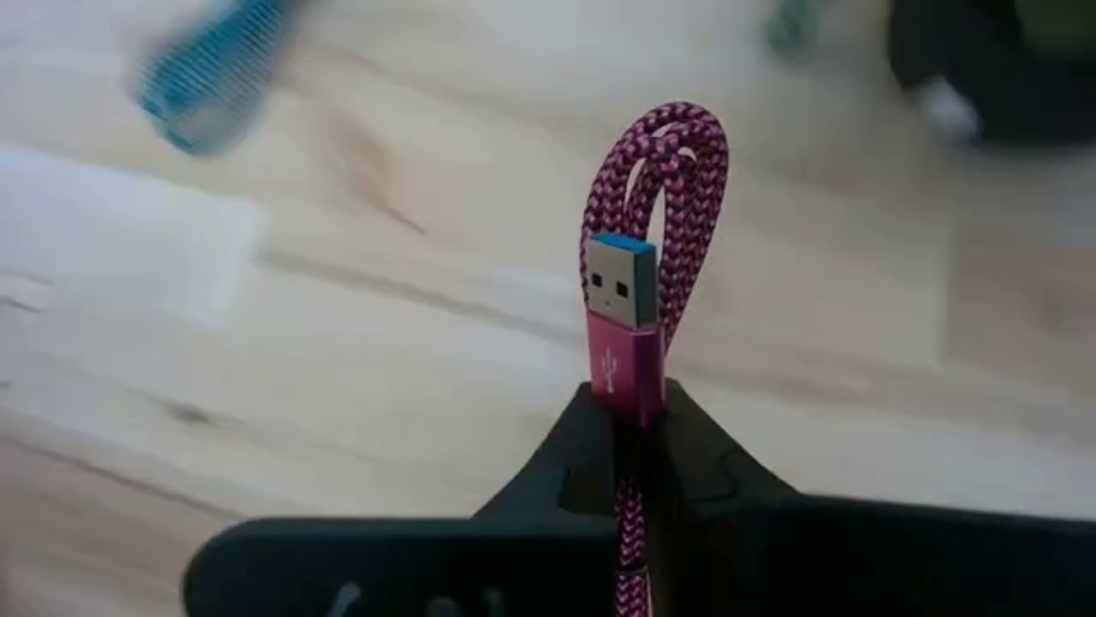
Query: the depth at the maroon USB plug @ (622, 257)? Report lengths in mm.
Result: 84 millimeters
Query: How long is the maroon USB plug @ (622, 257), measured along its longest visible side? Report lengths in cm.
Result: 2.9 centimeters
